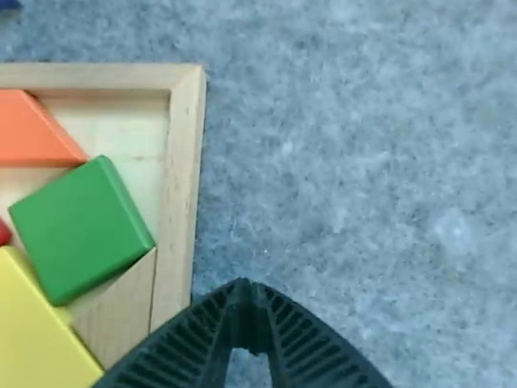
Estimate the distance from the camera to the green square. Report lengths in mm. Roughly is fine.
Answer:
approx. 133 millimeters
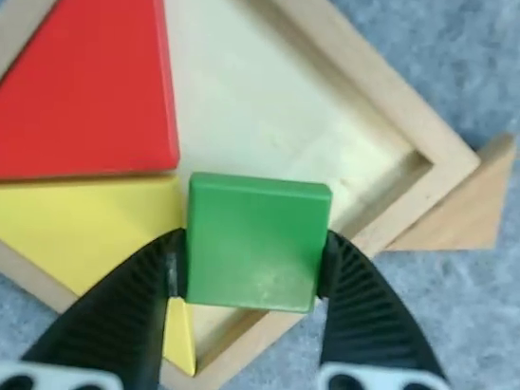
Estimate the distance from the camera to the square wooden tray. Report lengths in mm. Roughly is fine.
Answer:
approx. 119 millimeters
